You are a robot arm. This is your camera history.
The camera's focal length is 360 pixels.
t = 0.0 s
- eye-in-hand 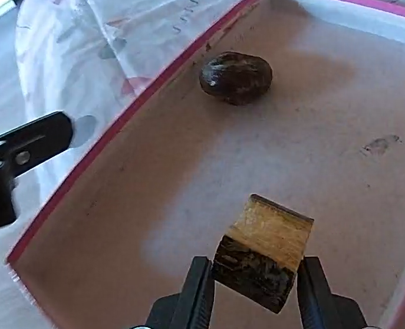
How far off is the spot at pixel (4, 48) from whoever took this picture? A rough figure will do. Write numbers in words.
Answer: one thousand seven hundred fifteen millimetres
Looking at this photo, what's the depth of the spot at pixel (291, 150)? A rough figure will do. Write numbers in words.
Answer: two hundred twelve millimetres
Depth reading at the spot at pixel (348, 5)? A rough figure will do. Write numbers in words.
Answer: two hundred fifty-four millimetres
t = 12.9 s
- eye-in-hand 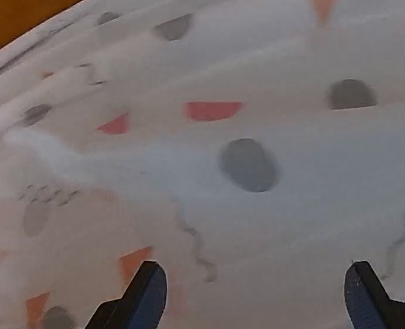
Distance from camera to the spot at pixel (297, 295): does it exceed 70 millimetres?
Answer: yes
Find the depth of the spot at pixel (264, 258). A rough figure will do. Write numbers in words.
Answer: one hundred eighty-one millimetres
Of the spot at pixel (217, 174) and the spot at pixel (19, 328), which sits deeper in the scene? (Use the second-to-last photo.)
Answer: the spot at pixel (19, 328)
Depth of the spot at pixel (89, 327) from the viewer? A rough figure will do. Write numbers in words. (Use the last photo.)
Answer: eighty-two millimetres
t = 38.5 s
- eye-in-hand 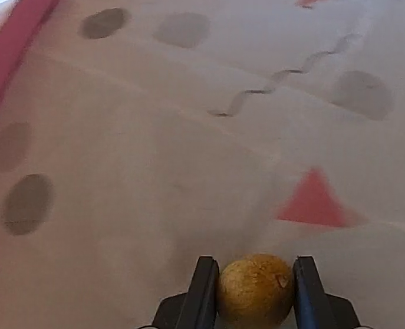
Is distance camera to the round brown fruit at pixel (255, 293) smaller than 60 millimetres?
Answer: no
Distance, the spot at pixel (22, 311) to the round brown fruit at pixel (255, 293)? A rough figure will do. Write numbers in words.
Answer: one hundred six millimetres
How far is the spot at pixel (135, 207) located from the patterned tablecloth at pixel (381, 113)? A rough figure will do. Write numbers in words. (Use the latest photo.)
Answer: one hundred sixteen millimetres
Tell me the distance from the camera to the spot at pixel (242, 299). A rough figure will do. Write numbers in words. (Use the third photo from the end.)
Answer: one hundred seventy millimetres
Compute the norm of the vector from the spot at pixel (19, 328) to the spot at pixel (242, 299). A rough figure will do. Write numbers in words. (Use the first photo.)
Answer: eight hundred sixty-eight millimetres
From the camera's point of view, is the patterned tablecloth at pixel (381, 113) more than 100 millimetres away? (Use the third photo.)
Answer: yes
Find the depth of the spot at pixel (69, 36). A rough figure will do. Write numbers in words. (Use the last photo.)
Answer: two hundred fifteen millimetres
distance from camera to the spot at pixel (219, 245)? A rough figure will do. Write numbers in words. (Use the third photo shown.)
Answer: one hundred thirty-five millimetres
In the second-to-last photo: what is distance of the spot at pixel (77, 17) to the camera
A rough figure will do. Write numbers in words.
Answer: three hundred twenty-eight millimetres
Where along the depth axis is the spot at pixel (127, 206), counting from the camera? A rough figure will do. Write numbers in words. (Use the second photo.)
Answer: two hundred twenty-eight millimetres
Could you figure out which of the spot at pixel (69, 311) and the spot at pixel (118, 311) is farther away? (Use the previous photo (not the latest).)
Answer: the spot at pixel (69, 311)
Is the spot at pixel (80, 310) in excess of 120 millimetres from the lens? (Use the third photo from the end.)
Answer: yes
